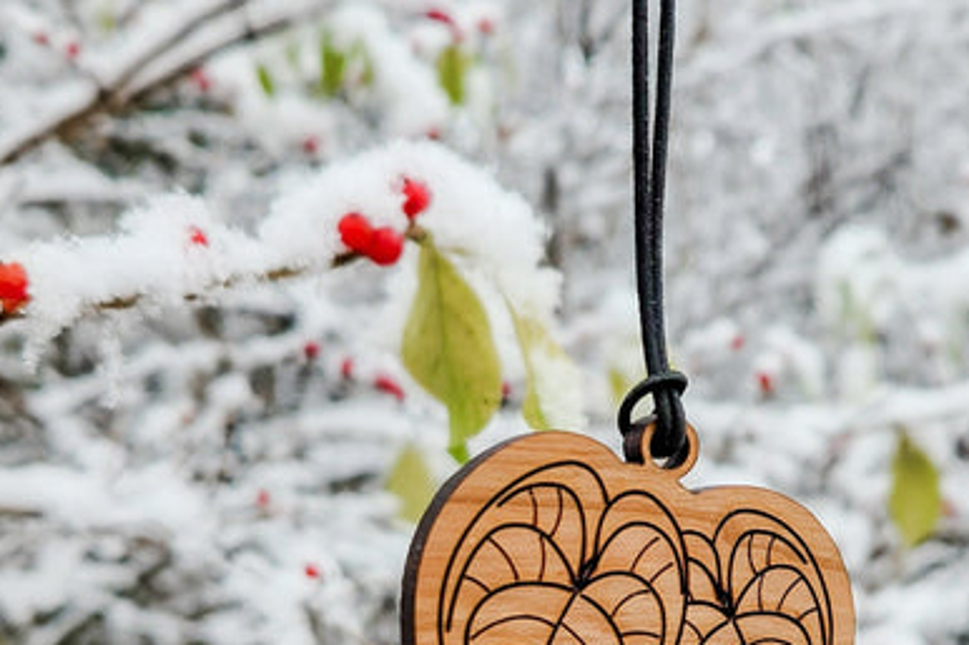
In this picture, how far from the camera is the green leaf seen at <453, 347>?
The camera is 10.1in from the green leaf seen at <453, 347>.

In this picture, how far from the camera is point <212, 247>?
The camera is 9.9in from point <212, 247>.

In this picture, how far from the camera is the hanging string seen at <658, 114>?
The camera is 8.7in from the hanging string seen at <658, 114>.

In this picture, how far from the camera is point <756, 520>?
The camera is 9.3in from point <756, 520>.

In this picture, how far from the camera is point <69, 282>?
The camera is 9.6in from point <69, 282>.

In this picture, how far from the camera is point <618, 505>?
The camera is 8.7in from point <618, 505>.

